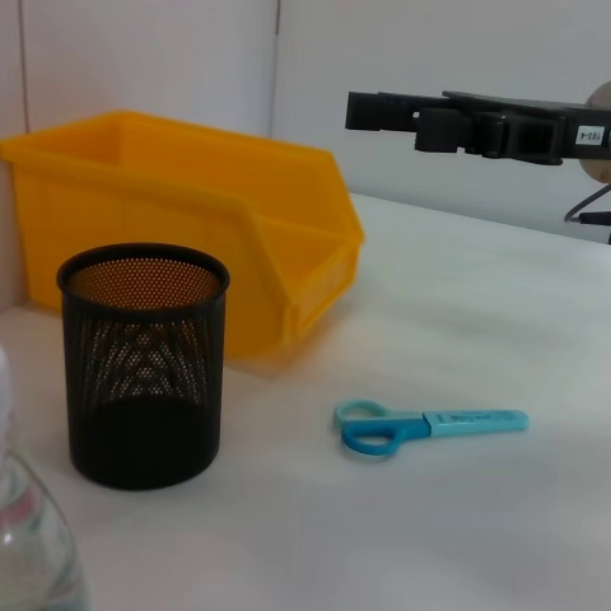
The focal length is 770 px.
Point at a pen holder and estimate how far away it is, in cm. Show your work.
Location: (144, 368)
Edge pixels: (143, 243), (143, 489)
Span in pixels = 489 - 243 = 246 px
True span ≈ 12.8 cm
Depth = focal length * true span / span in pixels = 770 * 12.8 / 246 = 40.1 cm
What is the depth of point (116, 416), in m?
0.382
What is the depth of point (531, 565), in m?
0.374
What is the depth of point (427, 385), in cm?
51.9
